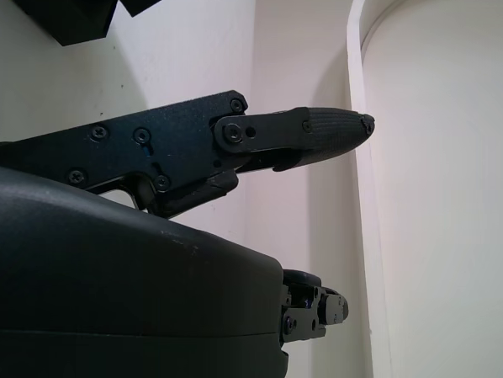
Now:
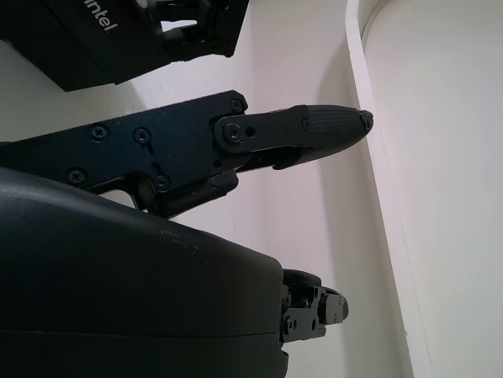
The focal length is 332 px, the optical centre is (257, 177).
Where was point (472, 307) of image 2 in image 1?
[438, 315]
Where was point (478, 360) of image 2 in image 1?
[437, 365]
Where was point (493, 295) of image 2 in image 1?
[459, 305]
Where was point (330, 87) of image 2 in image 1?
[327, 90]
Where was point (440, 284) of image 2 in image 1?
[410, 290]
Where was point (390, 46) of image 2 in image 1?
[389, 56]
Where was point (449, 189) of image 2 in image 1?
[429, 200]
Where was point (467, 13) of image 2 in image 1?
[466, 32]
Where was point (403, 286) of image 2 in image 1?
[373, 286]
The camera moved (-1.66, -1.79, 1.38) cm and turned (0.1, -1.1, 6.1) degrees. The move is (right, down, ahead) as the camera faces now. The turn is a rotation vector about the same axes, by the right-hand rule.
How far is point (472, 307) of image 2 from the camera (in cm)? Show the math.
In image 1: (438, 315)
Lens distortion: small
Without the rotation = (438, 315) rotated by (-0.1, 1.1, -6.1) degrees = (460, 297)
Shift in x = 460 - 472 = -12 px
Pixels from centre = 460 - 257 = 203 px
Depth = (focal length * move right - pixels from centre * move ahead) / shift = (332 * (-1.66) - 203 * 1.38) / (-12) = (-551.12 - 280.14) / (-12) = -831.26 / (-12) = 69.3 cm
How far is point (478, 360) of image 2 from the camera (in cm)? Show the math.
In image 1: (437, 365)
Lens distortion: small
Without the rotation = (437, 365) rotated by (-0.1, 1.1, -6.1) degrees = (465, 347)
Shift in x = 465 - 478 = -13 px
Pixels from centre = 465 - 257 = 208 px
Depth = (focal length * move right - pixels from centre * move ahead) / shift = (332 * (-1.66) - 208 * 1.38) / (-13) = (-551.12 - 287.04) / (-13) = -838.16 / (-13) = 64.5 cm
